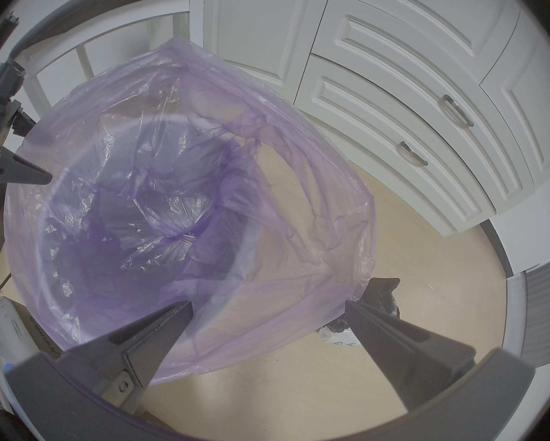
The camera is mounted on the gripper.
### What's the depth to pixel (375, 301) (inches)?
8.3in.

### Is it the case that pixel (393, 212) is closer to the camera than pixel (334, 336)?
No.

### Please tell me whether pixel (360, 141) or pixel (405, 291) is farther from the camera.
Pixel (360, 141).

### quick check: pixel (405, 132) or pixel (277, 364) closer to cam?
Pixel (277, 364).

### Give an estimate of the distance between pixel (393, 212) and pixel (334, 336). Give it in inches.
17.6in.

